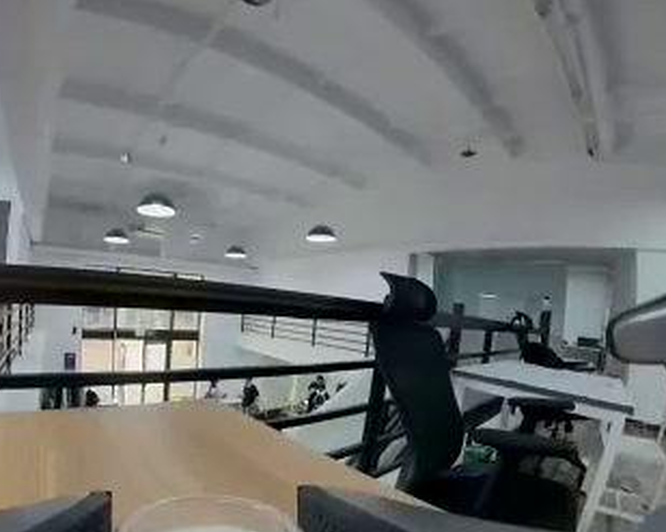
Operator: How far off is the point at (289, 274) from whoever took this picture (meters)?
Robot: Around 7.870 m.
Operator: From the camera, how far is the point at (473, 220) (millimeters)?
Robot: The depth is 5664 mm.
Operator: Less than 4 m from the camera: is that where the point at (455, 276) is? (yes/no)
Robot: no
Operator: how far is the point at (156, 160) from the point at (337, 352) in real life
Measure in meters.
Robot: They're about 5.351 m apart.
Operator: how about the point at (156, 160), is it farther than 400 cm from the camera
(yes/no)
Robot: yes
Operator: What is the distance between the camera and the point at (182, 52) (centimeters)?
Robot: Roughly 319.3 cm from the viewpoint.
